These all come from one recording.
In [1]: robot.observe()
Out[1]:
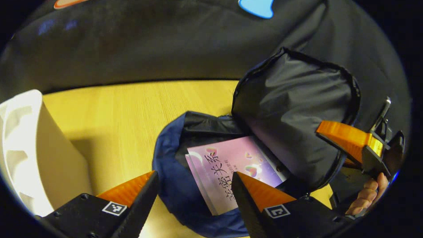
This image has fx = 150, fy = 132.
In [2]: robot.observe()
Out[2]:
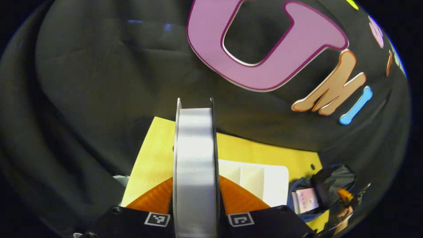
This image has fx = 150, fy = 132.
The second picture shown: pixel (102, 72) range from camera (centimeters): 26.3
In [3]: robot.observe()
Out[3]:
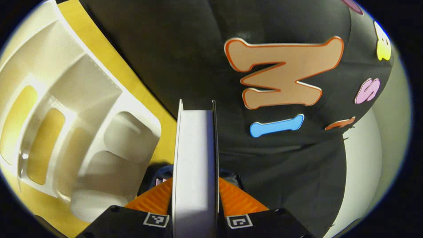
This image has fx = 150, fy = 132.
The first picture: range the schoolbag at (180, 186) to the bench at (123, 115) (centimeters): 26.7
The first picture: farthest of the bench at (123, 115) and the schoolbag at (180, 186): bench
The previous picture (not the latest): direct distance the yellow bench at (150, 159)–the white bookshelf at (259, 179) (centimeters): 37.5
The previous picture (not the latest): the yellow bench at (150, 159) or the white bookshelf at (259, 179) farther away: yellow bench
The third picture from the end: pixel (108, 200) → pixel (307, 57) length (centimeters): 32.3
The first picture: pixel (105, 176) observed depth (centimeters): 21.7
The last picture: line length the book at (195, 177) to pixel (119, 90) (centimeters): 16.1
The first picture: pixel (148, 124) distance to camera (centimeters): 34.5
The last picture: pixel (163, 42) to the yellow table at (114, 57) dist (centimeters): 18.8
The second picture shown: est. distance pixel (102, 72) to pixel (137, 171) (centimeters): 36.9
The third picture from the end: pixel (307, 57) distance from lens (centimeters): 18.6
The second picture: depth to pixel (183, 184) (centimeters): 9.4
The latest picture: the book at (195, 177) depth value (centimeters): 9.9
